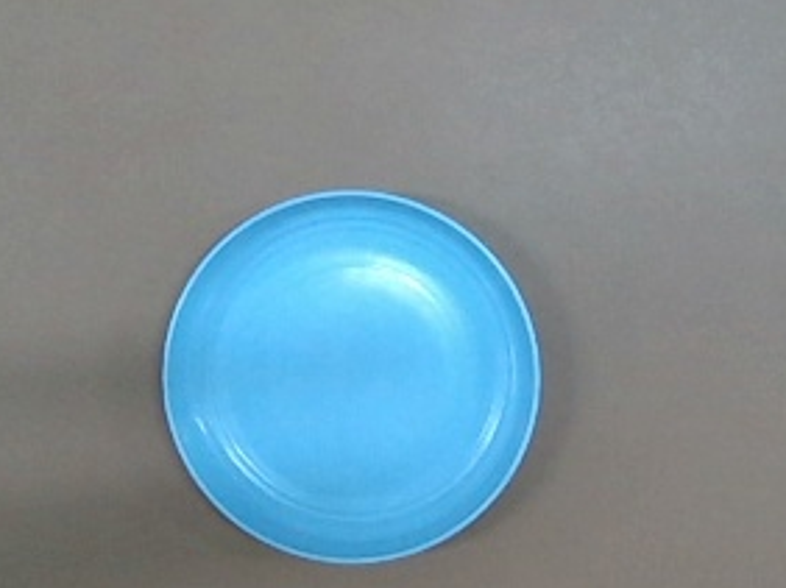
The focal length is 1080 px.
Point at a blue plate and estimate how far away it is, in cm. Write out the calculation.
Position in the image: (352, 358)
Endpoints: (163, 377), (539, 377)
Size in pixels = 539 − 163 = 376 px
Actual size ≈ 19.7 cm
Depth = focal length × actual size / size in pixels = 1080 × 19.7 / 376 = 56.6 cm
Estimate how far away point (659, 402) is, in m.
0.59
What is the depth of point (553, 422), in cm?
58.9
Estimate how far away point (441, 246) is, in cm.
57.3
